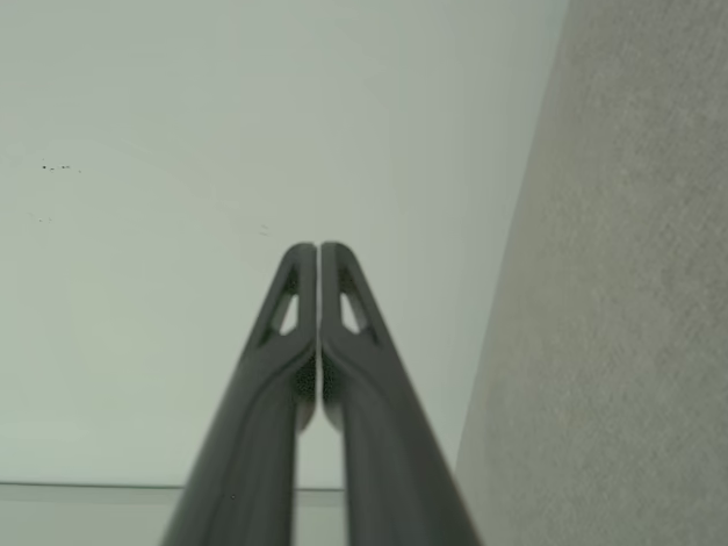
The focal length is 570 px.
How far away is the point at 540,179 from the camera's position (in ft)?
1.24

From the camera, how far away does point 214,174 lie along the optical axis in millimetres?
654

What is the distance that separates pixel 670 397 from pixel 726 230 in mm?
73

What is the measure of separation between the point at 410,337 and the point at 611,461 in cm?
55.7

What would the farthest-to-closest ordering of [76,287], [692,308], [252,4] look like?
[76,287] → [252,4] → [692,308]

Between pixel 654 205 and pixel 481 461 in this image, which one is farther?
pixel 481 461

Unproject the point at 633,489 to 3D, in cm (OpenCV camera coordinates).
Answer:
(11.8, 9.5, 26.5)

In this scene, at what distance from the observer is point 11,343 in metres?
0.74

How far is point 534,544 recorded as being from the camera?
39.3 centimetres

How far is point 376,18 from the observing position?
1.816 feet

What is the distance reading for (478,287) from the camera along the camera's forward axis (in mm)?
789

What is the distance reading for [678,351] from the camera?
229mm

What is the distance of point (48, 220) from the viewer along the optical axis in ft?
2.13

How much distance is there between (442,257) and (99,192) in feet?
1.44

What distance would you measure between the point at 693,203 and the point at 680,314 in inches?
1.66

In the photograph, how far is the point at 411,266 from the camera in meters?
0.76

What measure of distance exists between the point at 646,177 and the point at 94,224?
1.973ft

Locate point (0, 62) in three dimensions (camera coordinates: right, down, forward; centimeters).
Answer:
(-38.1, -22.1, 54.2)

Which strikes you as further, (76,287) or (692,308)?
(76,287)

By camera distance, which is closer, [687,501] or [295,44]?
[687,501]

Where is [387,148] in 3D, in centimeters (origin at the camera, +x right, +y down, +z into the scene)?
(2.6, -14.5, 64.8)

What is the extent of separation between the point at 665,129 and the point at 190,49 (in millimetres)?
482

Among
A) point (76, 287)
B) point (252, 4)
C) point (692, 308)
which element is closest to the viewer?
point (692, 308)
